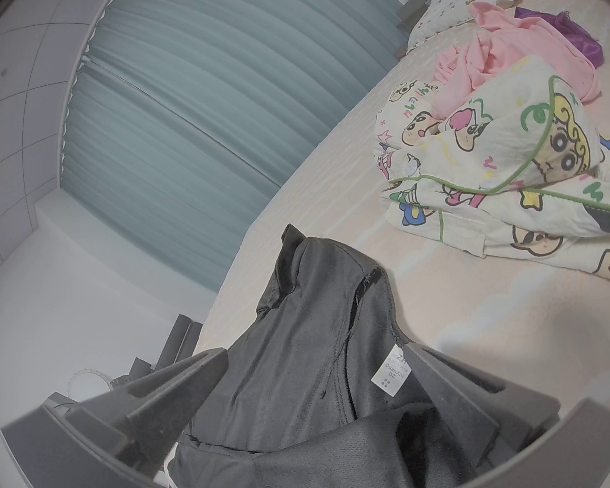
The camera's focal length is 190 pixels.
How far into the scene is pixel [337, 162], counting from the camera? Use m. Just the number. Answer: 0.53
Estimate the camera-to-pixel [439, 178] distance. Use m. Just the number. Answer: 0.13
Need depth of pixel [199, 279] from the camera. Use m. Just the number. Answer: 2.28
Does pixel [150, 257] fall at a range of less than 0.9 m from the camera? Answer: No
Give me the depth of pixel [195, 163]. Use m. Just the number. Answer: 1.47
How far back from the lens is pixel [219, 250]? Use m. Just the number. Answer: 2.04
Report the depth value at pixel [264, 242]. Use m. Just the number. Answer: 0.69
